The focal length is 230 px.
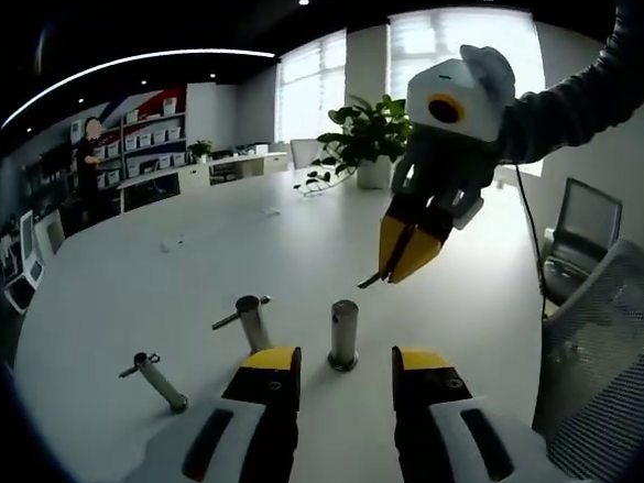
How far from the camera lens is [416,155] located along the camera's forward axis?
175 millimetres

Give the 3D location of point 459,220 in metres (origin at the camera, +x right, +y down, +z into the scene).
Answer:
(0.101, -0.016, 0.150)

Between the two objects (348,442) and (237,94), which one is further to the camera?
(237,94)

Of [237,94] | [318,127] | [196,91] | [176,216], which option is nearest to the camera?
[176,216]

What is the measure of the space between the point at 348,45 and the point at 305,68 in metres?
1.058

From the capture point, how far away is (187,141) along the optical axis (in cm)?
417.1

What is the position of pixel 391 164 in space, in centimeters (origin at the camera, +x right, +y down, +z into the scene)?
(24.5, -27.8, 77.9)

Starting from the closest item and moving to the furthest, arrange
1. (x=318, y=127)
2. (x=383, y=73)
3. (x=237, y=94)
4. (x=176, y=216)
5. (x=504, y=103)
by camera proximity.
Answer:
(x=504, y=103)
(x=176, y=216)
(x=383, y=73)
(x=318, y=127)
(x=237, y=94)

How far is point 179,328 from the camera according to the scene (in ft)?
0.707

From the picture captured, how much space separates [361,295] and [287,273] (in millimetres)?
109

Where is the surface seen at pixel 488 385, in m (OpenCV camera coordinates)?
(0.144, 0.129, 0.137)

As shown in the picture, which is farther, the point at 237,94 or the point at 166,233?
the point at 237,94

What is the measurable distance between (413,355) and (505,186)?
173.0cm

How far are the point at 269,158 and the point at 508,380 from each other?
3.456 meters

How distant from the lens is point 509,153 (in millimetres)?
152

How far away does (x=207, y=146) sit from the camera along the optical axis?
2.782 meters

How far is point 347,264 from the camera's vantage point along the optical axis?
34.2cm

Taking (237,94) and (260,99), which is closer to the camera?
(260,99)

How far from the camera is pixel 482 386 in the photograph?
0.138 meters

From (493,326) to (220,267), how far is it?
1.256 feet

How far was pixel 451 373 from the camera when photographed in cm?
7.1

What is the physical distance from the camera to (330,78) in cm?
287.8

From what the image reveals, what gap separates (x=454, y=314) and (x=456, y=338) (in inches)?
1.58
